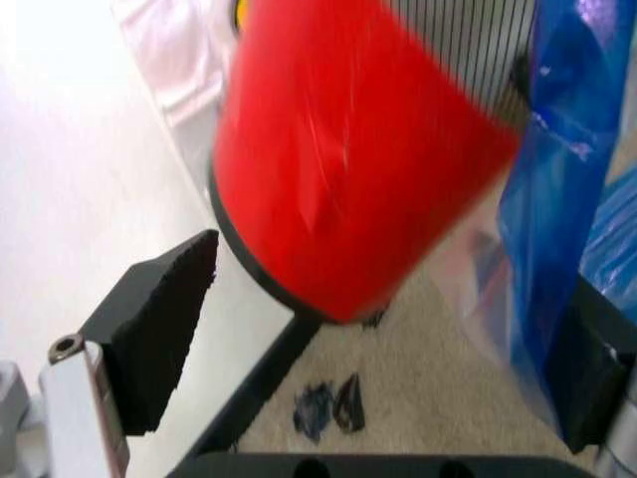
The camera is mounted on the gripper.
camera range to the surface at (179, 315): 9.7 centimetres
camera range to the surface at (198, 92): 35.9 centimetres
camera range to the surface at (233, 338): 43.7 centimetres
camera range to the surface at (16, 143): 27.0 centimetres
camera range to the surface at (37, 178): 28.1 centimetres
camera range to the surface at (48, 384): 6.3 centimetres
